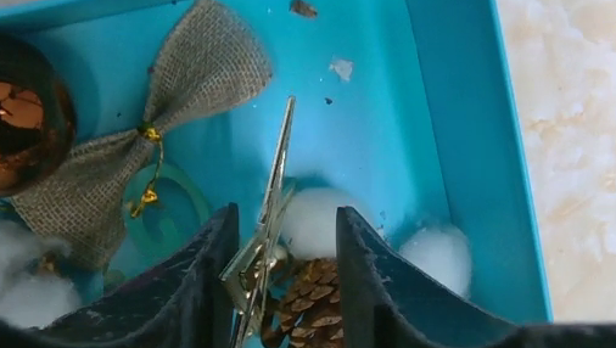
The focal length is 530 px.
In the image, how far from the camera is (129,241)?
0.177 meters

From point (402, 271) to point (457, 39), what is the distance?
10.7 cm

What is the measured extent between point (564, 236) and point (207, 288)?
20.3cm

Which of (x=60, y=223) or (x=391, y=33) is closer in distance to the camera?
(x=60, y=223)

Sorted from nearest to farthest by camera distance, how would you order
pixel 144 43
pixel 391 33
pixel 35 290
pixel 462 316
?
1. pixel 462 316
2. pixel 35 290
3. pixel 144 43
4. pixel 391 33

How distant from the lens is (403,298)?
84 millimetres

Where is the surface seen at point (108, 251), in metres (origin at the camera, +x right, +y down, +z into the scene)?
(-0.065, 0.025, 0.173)

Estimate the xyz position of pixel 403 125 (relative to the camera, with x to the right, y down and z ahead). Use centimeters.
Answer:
(3.8, -1.9, 21.1)

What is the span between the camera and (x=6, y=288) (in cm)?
15.5

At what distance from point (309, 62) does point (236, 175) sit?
2.00 inches

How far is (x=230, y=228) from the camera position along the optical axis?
0.122 meters

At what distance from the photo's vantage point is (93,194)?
6.67 inches

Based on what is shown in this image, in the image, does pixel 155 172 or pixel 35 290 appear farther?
pixel 155 172

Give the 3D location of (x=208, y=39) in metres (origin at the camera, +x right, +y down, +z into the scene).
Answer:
(-0.035, -0.047, 0.181)

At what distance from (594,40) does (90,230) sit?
0.728 ft

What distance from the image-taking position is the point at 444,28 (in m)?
0.181

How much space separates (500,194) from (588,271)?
103 mm

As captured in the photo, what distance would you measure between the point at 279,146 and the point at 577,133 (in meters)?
0.138

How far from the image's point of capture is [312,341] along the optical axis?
186 mm

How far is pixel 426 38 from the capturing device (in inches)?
7.70

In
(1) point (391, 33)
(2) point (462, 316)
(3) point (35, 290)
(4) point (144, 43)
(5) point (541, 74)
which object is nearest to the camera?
(2) point (462, 316)

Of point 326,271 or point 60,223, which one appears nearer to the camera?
point 60,223

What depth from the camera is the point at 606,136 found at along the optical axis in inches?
9.49
